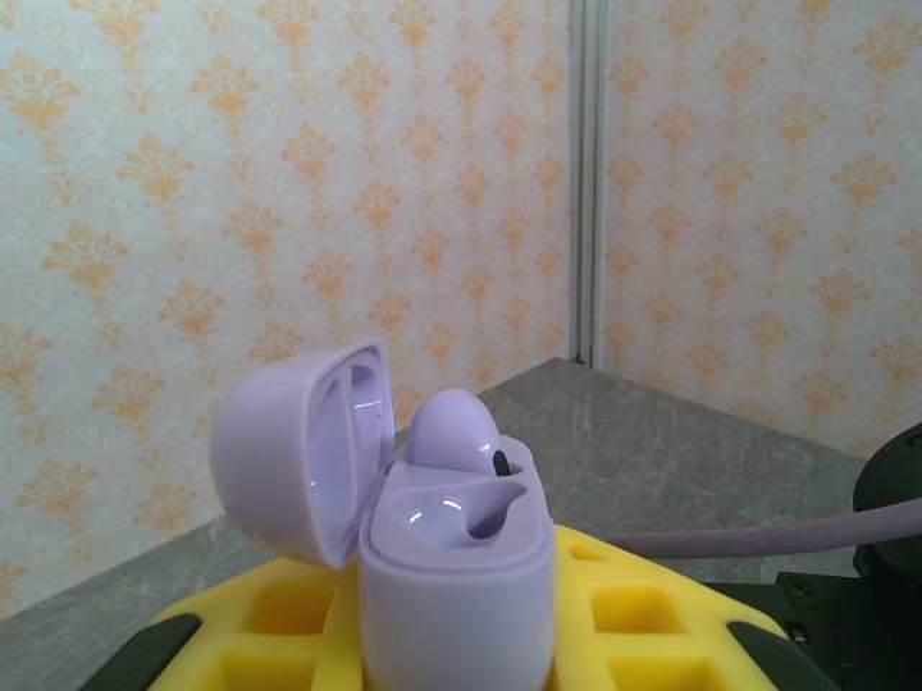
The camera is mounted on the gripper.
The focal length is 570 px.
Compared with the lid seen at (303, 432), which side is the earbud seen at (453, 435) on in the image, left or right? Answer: Right.
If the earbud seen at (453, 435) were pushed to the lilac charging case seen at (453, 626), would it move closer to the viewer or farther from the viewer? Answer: Closer.
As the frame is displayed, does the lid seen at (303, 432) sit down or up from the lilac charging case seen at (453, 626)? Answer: Up.
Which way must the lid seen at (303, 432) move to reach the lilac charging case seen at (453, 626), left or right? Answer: Right.
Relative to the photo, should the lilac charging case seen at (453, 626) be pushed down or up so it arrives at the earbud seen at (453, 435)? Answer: Up.
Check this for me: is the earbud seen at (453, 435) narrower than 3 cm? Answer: Yes.
